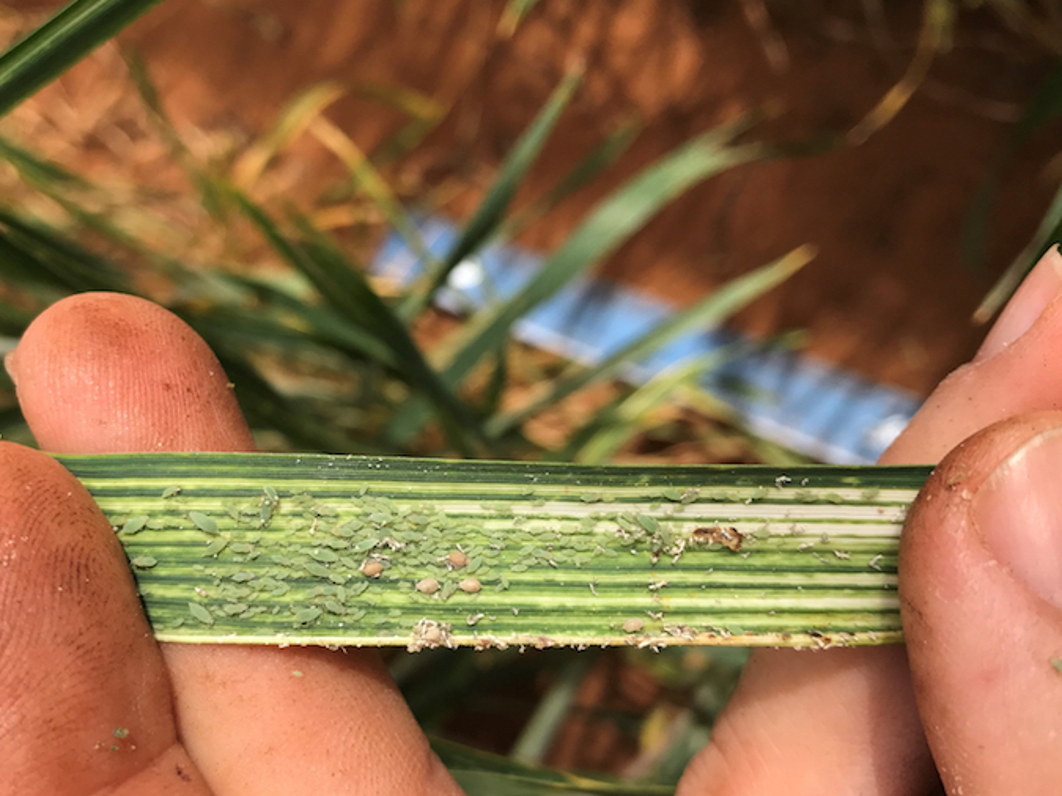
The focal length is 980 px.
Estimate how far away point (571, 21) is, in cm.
30.5
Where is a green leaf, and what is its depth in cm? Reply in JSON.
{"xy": [589, 249], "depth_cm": 20.5}
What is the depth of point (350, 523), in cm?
13.0
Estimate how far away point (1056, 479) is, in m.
0.11
